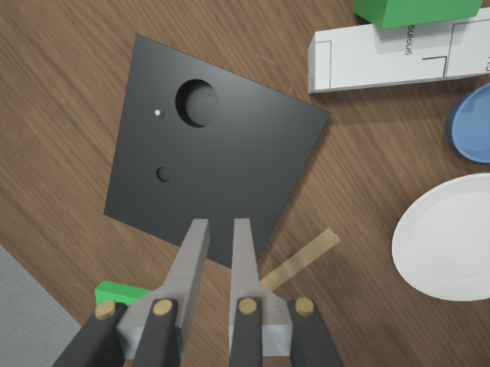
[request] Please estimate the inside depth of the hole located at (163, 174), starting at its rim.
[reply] around 0.4 cm
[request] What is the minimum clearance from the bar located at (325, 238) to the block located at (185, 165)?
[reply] around 2.9 cm
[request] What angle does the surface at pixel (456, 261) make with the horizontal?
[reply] around 0°
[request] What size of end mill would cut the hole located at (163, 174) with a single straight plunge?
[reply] around 1.7 cm
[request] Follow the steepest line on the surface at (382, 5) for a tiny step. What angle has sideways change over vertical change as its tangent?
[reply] around 0°
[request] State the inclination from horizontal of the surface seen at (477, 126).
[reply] around 0°
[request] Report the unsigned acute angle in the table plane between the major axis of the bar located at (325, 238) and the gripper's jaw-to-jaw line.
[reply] around 47°
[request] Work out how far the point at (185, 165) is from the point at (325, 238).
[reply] around 18.1 cm
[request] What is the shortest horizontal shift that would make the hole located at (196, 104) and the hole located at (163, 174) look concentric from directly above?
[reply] around 8.1 cm
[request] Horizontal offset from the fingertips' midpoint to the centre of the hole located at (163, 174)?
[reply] around 9.4 cm
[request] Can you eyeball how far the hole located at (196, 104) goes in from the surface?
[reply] around 2.3 cm
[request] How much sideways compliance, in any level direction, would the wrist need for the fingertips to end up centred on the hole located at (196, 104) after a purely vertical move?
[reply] around 7.9 cm
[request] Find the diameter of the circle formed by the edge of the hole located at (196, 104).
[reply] around 4.3 cm
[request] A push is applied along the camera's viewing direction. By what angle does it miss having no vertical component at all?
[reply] around 70°
